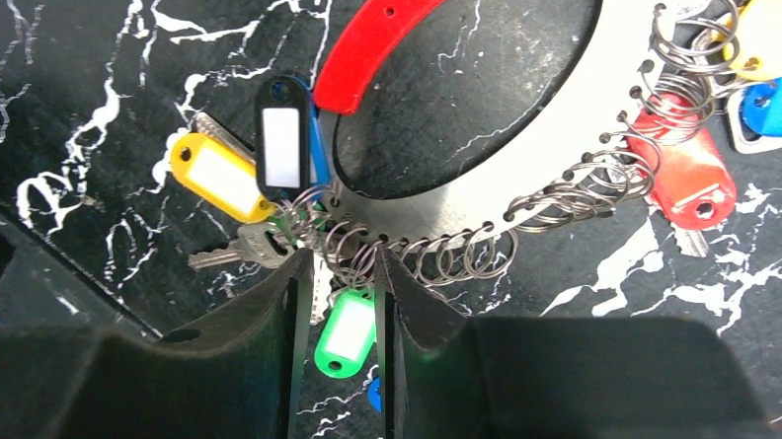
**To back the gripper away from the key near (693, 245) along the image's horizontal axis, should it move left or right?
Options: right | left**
left

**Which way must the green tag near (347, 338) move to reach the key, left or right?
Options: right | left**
right

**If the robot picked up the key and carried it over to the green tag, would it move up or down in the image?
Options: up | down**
down

